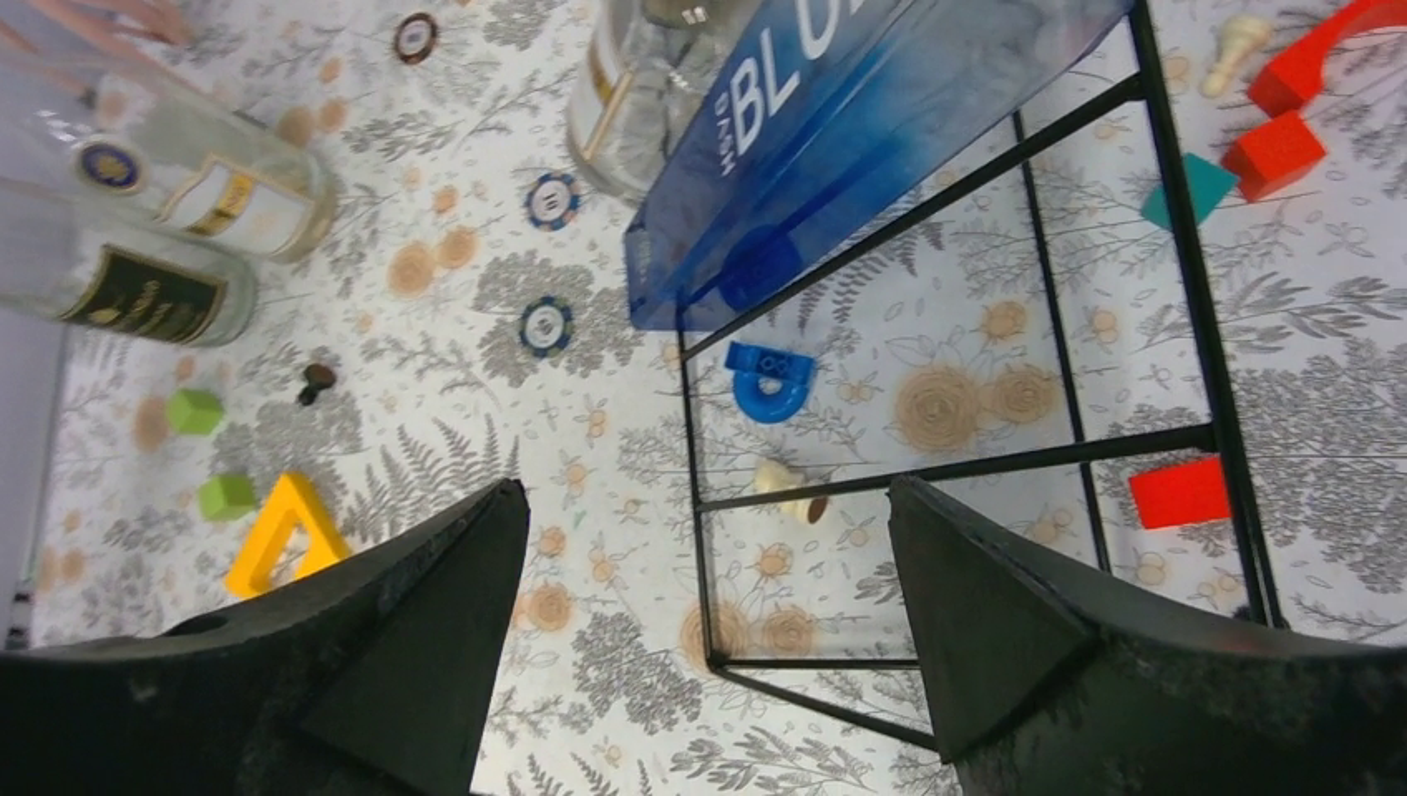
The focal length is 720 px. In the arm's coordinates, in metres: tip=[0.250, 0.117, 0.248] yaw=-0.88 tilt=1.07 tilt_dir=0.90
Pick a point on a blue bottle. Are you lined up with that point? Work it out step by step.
Blue bottle: at (866, 83)
Where the gripper would land if it went straight down: (878, 509)
Gap right in the picture ~ 0.032 m
Gap up in the picture ~ 0.110 m
Picture right, in the arm's axes = (cos(yaw), sin(yaw)) = (cos(-0.88), sin(-0.88)) = (0.637, -0.771)
Picture up, in the arm's axes = (-sin(yaw), cos(yaw)) = (0.771, 0.637)
Move = gap right * picture right + gap up * picture up = 0.032 * (0.637, -0.771) + 0.110 * (0.771, 0.637) = (0.105, 0.045) m
Target = tip + move = (0.250, 0.117) + (0.105, 0.045) = (0.355, 0.162) m
Distance to move = sqrt(0.105**2 + 0.045**2) = 0.114 m
Lined up (within 0.02 m)? 0.114 >= 0.02, so no
